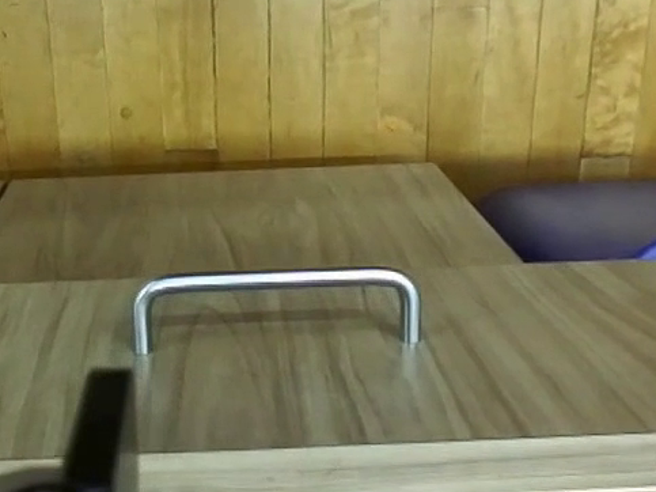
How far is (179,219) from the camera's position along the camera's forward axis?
86.5cm

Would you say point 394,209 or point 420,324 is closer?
point 420,324

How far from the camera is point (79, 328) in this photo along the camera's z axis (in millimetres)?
389

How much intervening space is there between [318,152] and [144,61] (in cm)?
21.5

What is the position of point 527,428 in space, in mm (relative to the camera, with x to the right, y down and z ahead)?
(63, 58, 323)

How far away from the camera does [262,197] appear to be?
3.043 feet

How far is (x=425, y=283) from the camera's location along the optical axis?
0.436 m

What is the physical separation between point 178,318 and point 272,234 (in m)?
0.427

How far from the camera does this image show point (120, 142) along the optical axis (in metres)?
1.080

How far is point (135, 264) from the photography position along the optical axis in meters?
0.751

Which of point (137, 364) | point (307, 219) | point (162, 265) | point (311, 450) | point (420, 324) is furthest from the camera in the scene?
point (307, 219)

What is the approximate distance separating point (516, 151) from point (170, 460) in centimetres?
90.2

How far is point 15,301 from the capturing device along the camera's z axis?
1.363 feet

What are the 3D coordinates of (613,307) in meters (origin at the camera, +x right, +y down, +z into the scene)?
(0.114, 0.025, 0.415)

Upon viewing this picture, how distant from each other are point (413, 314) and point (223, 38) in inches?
29.15

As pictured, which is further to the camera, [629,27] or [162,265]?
[629,27]

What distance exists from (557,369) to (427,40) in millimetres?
776

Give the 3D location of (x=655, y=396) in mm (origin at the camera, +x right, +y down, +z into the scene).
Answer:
(109, 51, 345)

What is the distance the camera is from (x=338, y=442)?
30.9 cm

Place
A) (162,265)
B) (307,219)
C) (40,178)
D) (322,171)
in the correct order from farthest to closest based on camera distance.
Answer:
(40,178), (322,171), (307,219), (162,265)

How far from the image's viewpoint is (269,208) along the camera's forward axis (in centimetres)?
89.0

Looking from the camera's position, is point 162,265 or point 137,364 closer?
point 137,364

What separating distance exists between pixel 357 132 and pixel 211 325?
0.743 meters
